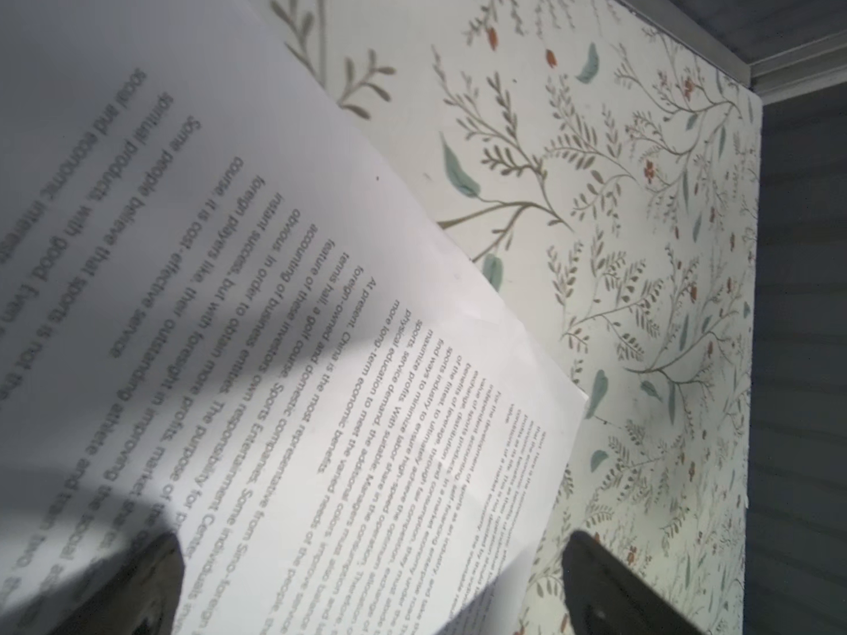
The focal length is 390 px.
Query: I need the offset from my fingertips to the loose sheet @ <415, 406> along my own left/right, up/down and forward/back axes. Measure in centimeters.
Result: Right by 1.8 centimetres, up by 0.0 centimetres, forward by 5.6 centimetres.
